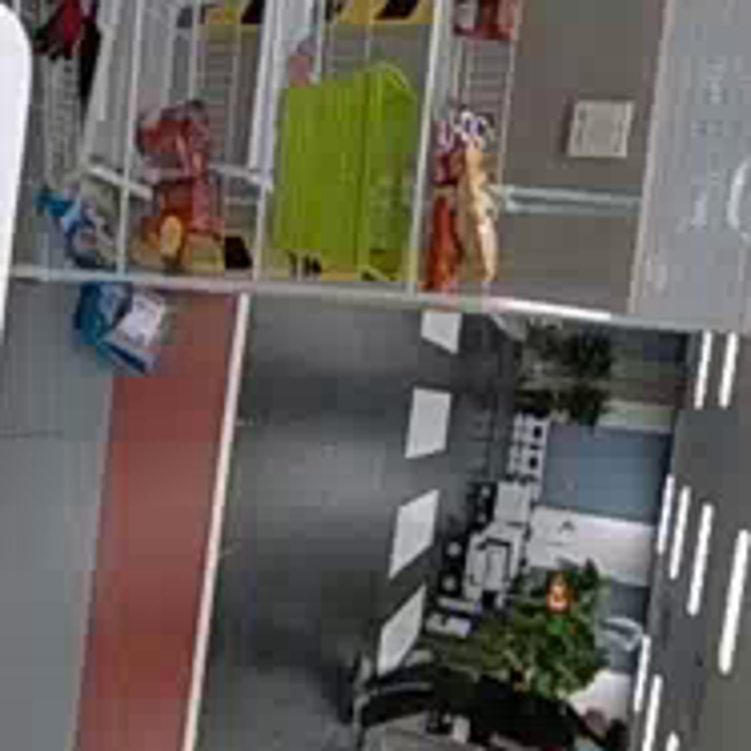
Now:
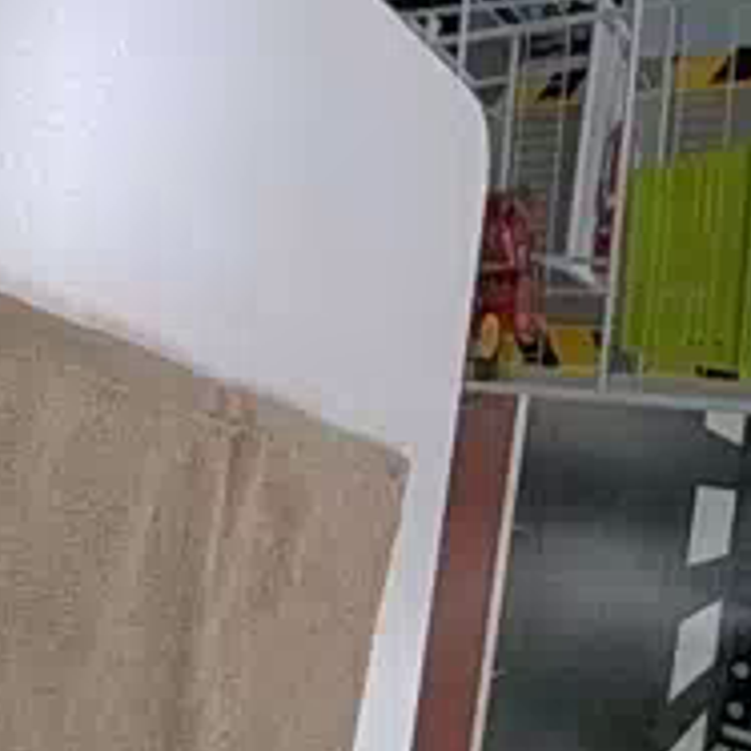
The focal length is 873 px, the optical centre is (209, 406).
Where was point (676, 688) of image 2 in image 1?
[396, 567]
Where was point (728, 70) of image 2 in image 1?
[387, 7]
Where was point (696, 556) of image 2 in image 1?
[413, 450]
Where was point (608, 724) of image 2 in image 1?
[334, 601]
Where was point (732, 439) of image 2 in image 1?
[447, 346]
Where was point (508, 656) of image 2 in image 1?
[235, 540]
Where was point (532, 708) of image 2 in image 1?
[259, 586]
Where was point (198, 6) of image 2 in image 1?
out of view
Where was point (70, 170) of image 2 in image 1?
out of view
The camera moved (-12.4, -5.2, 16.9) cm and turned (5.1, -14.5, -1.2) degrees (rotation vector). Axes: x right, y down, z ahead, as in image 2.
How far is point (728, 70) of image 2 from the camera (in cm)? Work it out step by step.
Same point in image 1: (387, 7)
Lens distortion: small
Without the rotation = (387, 7) rotated by (-5.1, 14.5, 1.2) degrees = (632, 73)
Shift in x = 632 - 728 = -96 px
Pixels from centre = 632 - 209 = 423 px
Depth = (focal length * move right - pixels from centre * move ahead) / shift = (873 * (-12.4) - 423 * 16.9) / (-96) = (-10825.2 - 7148.7) / (-96) = -17973.9 / (-96) = 187.2 cm
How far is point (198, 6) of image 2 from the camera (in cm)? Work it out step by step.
Same point in image 1: out of view, so can't triangulate
Depth by eye: about 30.4 cm
